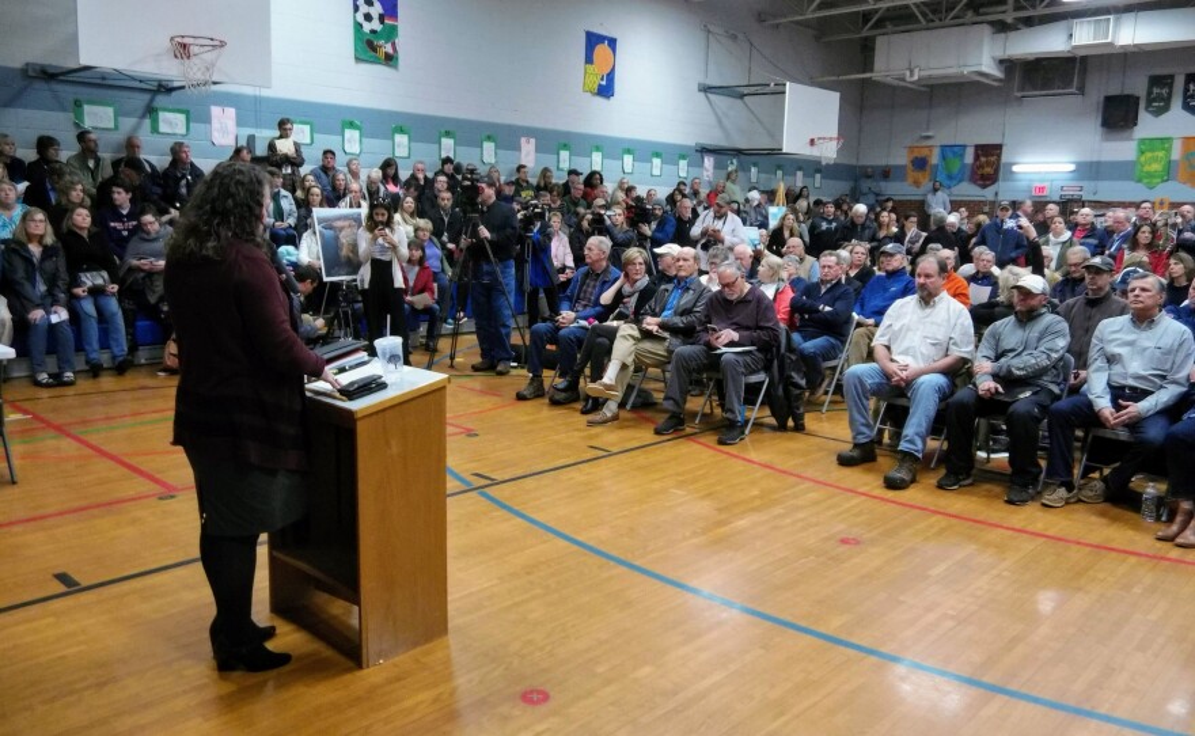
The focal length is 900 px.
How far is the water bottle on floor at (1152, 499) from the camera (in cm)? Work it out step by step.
Opposite edges: (1151, 482), (1149, 522)
Physical size ≈ 20.0 cm
Apparent size = √((1151 - 1149)² + (522 - 482)²) = 40 px
Depth = focal length · physical size / apparent size = 900 · 20.0 / 40 = 450.0 cm
